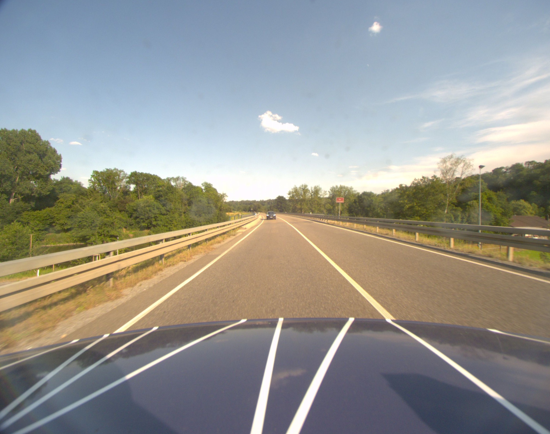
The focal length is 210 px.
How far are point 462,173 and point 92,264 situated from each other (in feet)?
186

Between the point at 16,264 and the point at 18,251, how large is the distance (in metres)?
2.68

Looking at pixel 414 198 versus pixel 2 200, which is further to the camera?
pixel 2 200

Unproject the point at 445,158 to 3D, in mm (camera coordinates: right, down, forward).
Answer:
(37438, -12857, 44442)

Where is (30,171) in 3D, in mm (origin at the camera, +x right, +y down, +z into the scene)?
(-76159, -14265, 67545)

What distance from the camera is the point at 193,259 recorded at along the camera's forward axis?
788cm

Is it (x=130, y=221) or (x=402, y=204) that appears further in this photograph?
(x=130, y=221)

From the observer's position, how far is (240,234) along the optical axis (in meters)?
15.8

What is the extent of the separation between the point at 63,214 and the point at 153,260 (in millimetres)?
88773

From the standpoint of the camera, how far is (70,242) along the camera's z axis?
6602 cm

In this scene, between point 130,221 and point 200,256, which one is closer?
point 200,256

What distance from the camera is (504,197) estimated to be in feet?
144

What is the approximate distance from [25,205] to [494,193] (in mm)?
134152

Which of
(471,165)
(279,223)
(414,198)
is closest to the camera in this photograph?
(279,223)

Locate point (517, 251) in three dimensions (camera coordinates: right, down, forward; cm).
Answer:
(640, 91, 531)

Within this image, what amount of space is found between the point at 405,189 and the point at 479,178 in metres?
21.3

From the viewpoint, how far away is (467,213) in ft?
130

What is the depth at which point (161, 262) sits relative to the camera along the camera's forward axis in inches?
256

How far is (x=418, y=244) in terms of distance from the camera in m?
8.81

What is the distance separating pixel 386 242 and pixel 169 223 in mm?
83838

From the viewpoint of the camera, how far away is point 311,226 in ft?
63.7

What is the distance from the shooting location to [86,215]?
66.6m

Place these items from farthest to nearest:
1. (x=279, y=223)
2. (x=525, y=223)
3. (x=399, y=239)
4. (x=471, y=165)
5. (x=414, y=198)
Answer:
(x=525, y=223) → (x=471, y=165) → (x=414, y=198) → (x=279, y=223) → (x=399, y=239)
